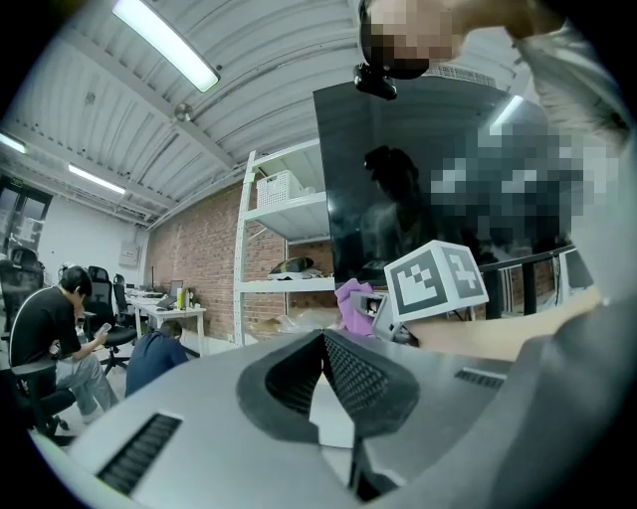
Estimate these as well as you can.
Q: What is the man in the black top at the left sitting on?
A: An office chair.
Q: how far is point (301, 117) from point (347, 122) in real life
Round it.
A: 168 cm
Q: How far off is the TV at (428, 169) from whoever took this picture? Round it.
A: 26 cm
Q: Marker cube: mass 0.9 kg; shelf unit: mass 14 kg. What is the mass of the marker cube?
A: 0.9 kg
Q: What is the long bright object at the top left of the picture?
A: A ceiling light.
Q: I want to know how far point (192, 239) is from the camera. Round it.
A: 201 cm
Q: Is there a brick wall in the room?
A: Yes, there is a brick wall in the background.
